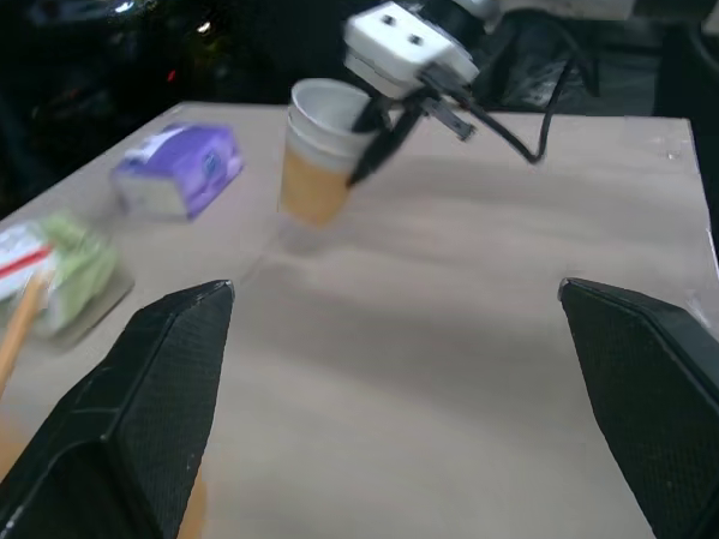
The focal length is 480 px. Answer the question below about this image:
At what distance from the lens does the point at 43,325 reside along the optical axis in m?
0.41

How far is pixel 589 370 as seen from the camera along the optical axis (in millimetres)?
90

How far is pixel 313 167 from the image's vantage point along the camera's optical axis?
0.35m

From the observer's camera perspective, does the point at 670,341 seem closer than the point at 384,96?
Yes

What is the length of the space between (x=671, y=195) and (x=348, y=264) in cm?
32.2

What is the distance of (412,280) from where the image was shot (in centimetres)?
41.7

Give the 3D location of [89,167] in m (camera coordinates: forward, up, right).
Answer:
(0.739, 0.162, -0.427)

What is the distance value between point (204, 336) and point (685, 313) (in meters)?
0.08

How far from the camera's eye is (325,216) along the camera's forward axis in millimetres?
389

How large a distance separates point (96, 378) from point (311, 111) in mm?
313

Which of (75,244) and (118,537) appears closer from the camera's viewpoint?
(118,537)

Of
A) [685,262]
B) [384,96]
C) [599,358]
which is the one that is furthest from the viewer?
[685,262]

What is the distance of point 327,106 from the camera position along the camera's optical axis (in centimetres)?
35.0

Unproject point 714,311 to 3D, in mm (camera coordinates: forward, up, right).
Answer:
(347, -31, 262)

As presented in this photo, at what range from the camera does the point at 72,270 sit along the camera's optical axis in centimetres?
40.9

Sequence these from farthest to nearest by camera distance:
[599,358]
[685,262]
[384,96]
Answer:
[685,262]
[384,96]
[599,358]

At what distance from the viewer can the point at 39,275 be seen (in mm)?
397

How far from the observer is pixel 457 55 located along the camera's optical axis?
27.5cm

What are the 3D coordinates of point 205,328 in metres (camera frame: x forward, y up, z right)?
(0.086, -0.011, -0.028)

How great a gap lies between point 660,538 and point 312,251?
16.48 inches

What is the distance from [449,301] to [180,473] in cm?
33.3

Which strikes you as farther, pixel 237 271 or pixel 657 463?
pixel 237 271

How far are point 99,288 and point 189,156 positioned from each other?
189mm
